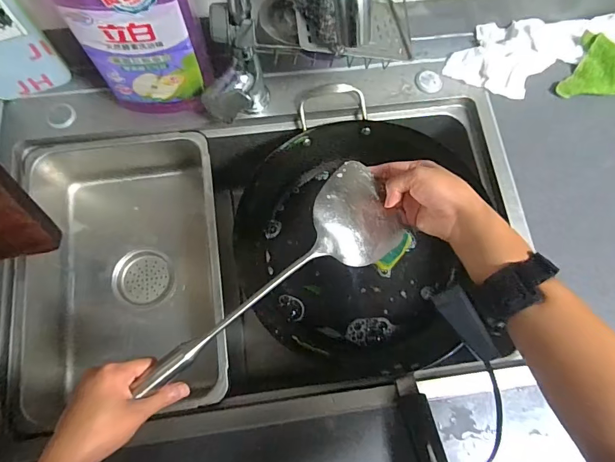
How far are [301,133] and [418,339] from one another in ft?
1.085

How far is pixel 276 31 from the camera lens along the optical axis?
1.460ft

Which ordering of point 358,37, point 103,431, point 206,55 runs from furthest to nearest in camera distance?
1. point 206,55
2. point 103,431
3. point 358,37

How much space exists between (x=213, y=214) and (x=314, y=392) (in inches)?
10.05

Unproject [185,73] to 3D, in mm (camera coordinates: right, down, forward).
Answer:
(-149, -192, 497)

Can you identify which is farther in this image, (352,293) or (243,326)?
(243,326)

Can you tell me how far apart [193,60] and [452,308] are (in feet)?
1.306

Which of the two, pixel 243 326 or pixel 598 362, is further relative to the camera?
pixel 243 326

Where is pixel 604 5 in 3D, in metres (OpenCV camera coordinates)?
(0.435, -0.331, 0.596)

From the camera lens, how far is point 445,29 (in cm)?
63.0

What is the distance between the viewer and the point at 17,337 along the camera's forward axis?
1.572 feet

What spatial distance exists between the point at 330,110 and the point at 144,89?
24.7 cm

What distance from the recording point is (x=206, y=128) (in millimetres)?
569

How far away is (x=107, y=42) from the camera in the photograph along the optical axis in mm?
431

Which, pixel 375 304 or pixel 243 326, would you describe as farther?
pixel 243 326

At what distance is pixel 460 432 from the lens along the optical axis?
0.457 meters

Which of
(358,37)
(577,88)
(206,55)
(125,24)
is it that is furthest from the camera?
(577,88)

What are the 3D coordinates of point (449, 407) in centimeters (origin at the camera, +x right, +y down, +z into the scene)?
(16.2, 20.2, 46.5)

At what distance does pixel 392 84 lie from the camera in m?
0.589

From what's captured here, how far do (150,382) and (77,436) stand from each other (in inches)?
2.62

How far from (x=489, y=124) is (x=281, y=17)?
324mm

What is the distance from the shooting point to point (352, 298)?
569 millimetres

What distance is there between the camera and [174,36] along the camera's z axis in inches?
17.33
